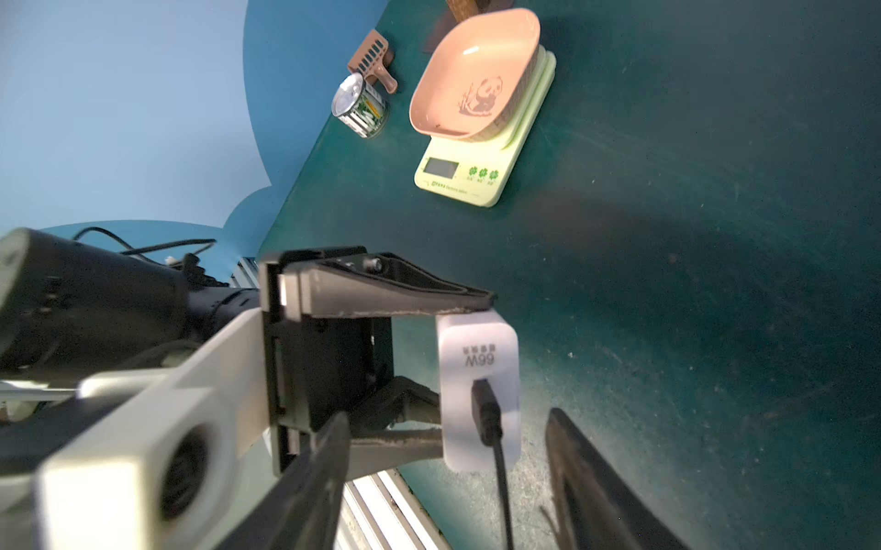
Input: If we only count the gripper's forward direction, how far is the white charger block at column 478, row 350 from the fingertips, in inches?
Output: ~0.8 inches
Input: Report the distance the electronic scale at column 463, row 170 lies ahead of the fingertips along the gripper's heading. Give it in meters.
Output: ~0.316 meters
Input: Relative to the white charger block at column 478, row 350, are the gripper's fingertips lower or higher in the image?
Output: lower
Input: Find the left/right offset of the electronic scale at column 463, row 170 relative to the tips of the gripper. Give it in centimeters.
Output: 2.5 centimeters right
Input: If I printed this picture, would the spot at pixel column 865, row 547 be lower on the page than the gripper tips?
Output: yes
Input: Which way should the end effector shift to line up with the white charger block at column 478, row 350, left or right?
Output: right
